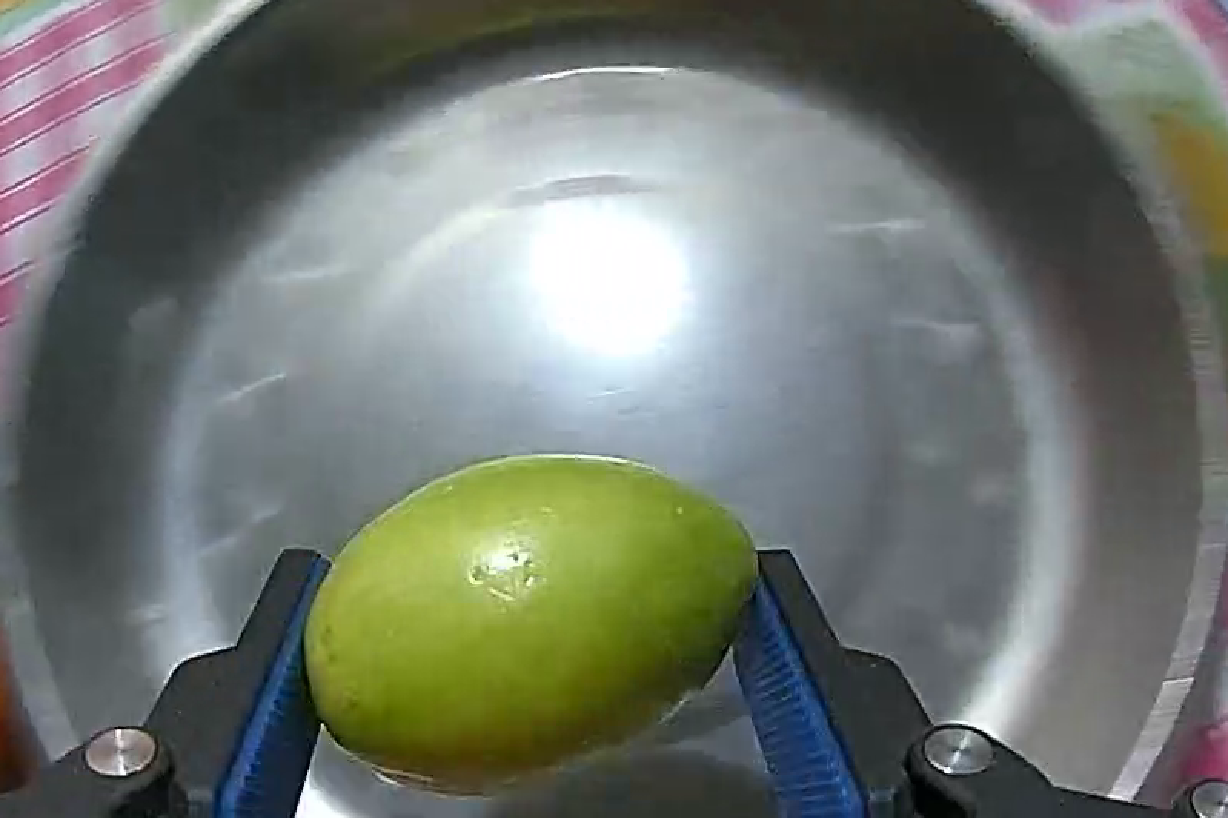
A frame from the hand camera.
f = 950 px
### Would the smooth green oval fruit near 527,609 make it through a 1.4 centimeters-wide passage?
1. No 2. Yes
1.

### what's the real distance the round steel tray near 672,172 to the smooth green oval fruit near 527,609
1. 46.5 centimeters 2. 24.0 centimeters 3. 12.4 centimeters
3.

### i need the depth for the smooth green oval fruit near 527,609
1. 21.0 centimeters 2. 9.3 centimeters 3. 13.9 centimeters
2.

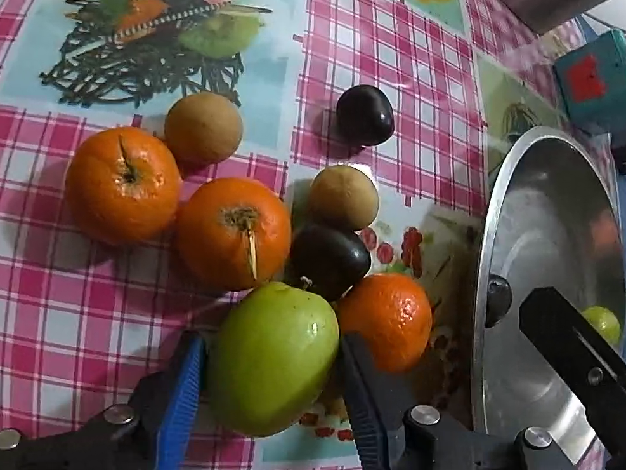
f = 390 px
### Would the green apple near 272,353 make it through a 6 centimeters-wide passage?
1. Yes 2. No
1.

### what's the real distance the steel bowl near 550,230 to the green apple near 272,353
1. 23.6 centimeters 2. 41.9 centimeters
1.

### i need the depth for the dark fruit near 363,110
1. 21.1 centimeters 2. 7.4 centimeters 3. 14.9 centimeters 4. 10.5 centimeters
3.

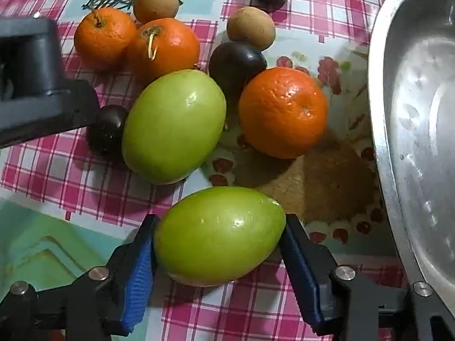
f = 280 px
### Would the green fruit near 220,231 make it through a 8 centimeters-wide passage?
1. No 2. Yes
2.

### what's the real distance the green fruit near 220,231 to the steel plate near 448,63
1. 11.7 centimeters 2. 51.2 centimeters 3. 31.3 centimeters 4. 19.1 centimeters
4.

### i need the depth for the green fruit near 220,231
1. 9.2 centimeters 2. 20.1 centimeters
1.

